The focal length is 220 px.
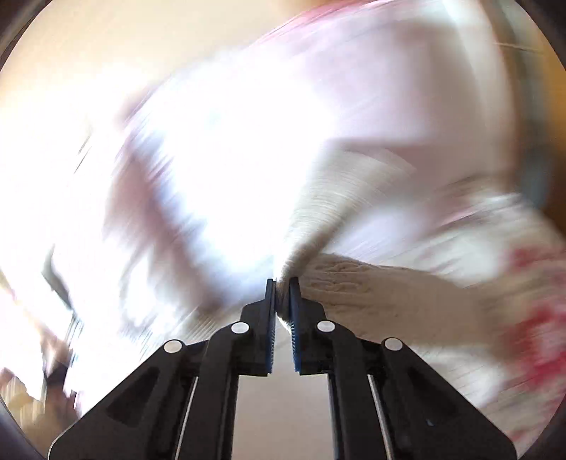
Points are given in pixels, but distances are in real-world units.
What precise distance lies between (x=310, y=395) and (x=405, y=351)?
6.75 inches

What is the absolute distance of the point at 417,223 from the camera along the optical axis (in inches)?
7.75

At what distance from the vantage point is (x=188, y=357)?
6.2 centimetres

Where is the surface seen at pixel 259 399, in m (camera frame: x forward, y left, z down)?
(0.188, 0.026, 0.187)

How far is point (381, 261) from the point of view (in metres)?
0.202

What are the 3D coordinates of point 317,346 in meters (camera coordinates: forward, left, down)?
(0.068, -0.012, 0.040)

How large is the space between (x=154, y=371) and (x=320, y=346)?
0.191 feet

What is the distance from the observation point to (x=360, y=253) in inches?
8.19

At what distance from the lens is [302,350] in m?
0.067

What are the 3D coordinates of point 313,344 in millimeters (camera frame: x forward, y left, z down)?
(69, -11, 40)

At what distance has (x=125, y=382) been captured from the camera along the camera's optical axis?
1.63 inches

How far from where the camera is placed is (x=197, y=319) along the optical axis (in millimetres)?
245

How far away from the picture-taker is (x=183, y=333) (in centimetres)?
23.6

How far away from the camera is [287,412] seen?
0.544ft

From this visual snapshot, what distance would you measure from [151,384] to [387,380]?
75mm
